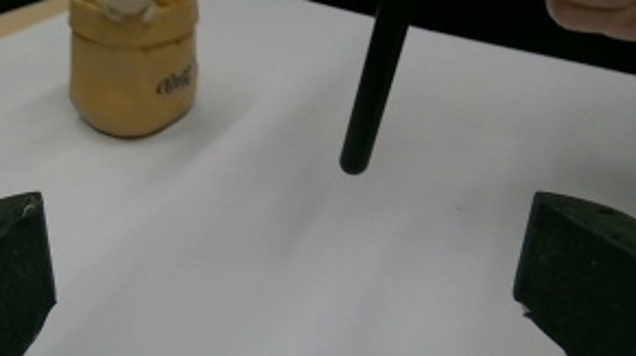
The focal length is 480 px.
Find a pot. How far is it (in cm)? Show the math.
Pixel: (130, 57)
Endpoints: (70, 57), (194, 54)
Span in pixels = √((194 − 70)² + (57 − 54)²) = 124 px
True span ≈ 7.4 cm
Depth = focal length × true span / span in pixels = 480 × 7.4 / 124 = 28.6 cm
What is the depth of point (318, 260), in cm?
23.5
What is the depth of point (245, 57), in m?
0.407
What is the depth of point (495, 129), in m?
0.348
